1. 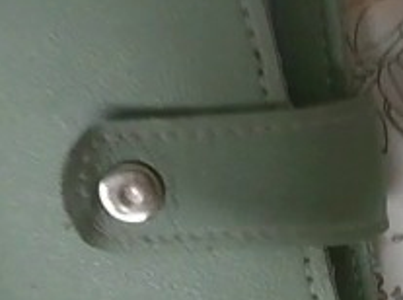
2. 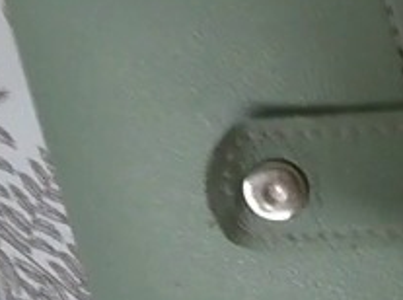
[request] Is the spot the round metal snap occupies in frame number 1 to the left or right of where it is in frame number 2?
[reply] Left.
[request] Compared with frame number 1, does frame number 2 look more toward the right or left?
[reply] Left.
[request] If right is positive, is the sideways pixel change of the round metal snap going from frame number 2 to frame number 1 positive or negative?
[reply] Negative.
